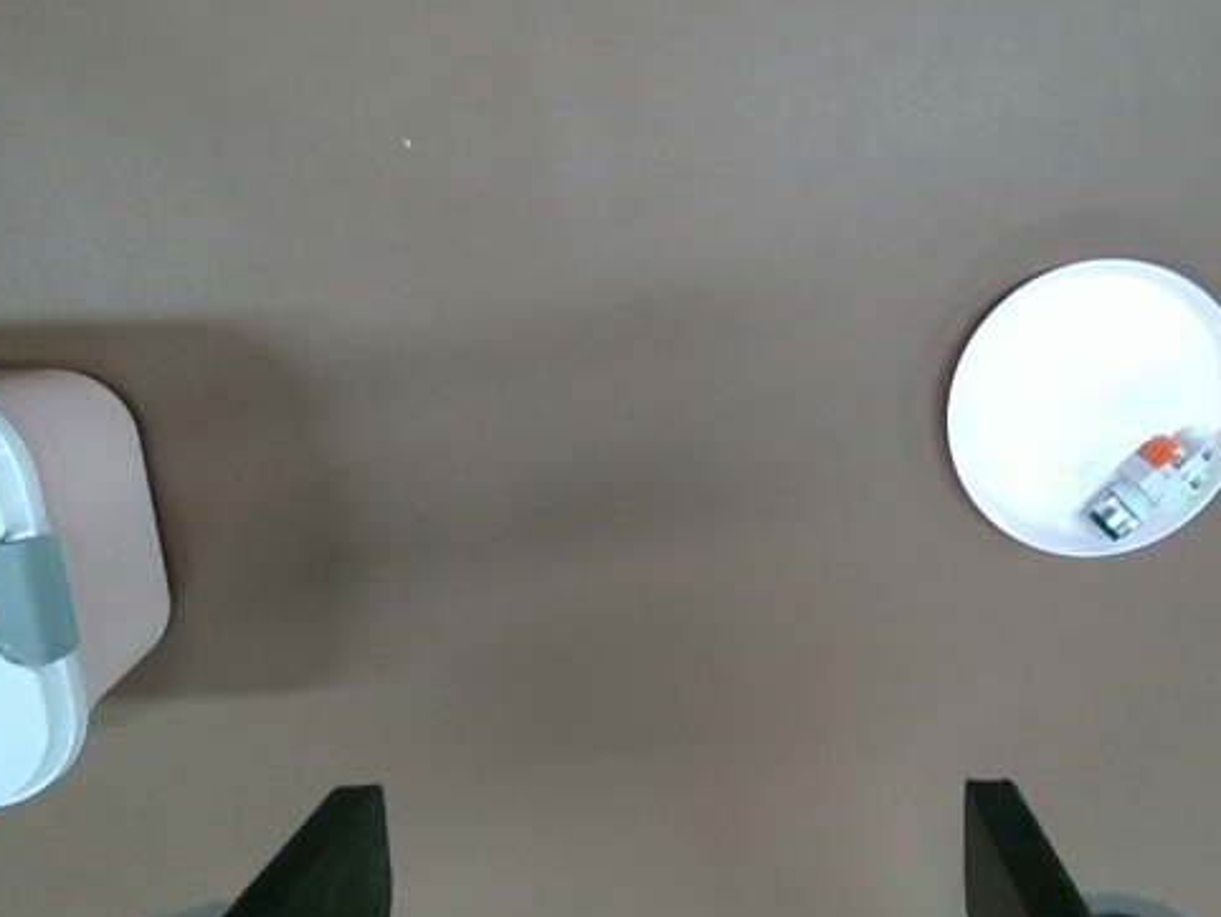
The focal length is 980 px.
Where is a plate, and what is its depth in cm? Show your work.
Position in the image: (1108, 353)
Edges: (1100, 262), (1100, 556)
Apparent span = 556 - 262 = 294 px
Real span ≈ 18.2 cm
Distance from the camera = focal length × real span / apparent span = 980 × 18.2 / 294 = 60.7 cm
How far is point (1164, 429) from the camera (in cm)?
61.1
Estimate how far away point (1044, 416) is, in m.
0.610
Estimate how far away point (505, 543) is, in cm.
63.7
